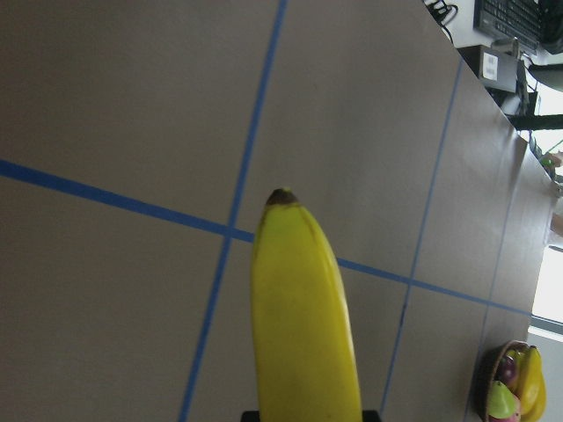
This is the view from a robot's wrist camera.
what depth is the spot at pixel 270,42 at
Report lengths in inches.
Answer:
It's about 16.4 inches away.
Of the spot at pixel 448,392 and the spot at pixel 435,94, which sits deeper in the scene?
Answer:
The spot at pixel 448,392 is further.
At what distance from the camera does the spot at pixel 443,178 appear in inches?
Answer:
About 28.4 inches.
